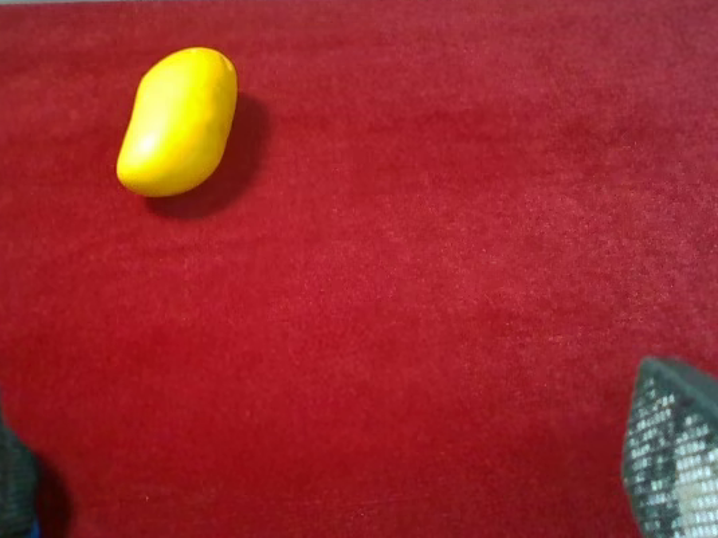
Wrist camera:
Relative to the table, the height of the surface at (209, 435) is 0cm.
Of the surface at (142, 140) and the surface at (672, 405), the surface at (142, 140) is lower.
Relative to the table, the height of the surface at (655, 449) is 27cm.
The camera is 37cm above the table.
